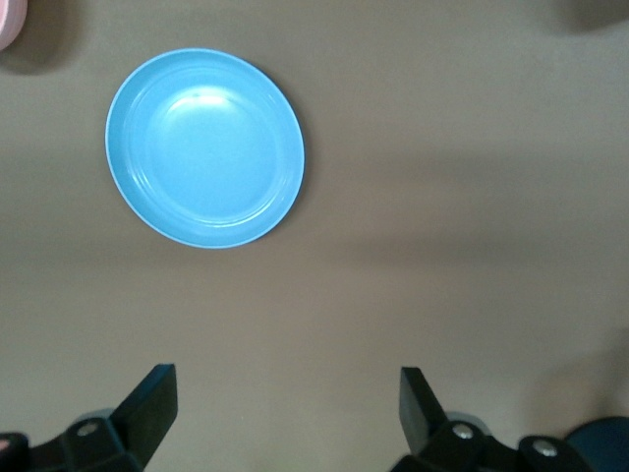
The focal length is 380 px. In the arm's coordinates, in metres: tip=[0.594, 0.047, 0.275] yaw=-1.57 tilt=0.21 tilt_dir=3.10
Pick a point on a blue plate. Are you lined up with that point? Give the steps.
Blue plate: at (203, 142)
Where the gripper would land: (306, 210)
Gap right in the picture ≈ -0.105 m
Gap up in the picture ≈ 0.077 m
Picture right, in the arm's axes = (cos(yaw), sin(yaw)) = (cos(-1.57), sin(-1.57)) = (0.001, -1.000)
Picture up, in the arm's axes = (-sin(yaw), cos(yaw)) = (1.000, 0.001)
Move = gap right × picture right + gap up × picture up = -0.105 × (0.001, -1.000) + 0.077 × (1.000, 0.001) = (0.077, 0.105) m
New position = tip + move = (0.594, 0.047) + (0.077, 0.105) = (0.671, 0.152) m
Distance to move = √(0.077² + 0.105²) = 0.130 m
Lined up (within 0.02 m)? 0.130 ≥ 0.02, so no
